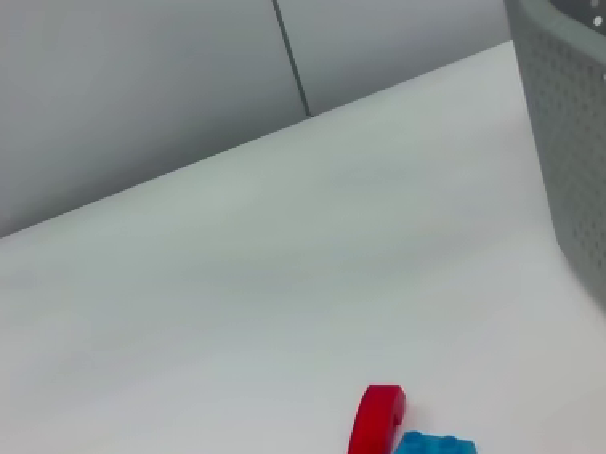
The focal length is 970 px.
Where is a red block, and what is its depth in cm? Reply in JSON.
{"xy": [380, 409], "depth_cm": 43.6}
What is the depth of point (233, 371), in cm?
52.3
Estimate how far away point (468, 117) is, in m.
0.701
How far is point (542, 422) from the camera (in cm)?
42.1
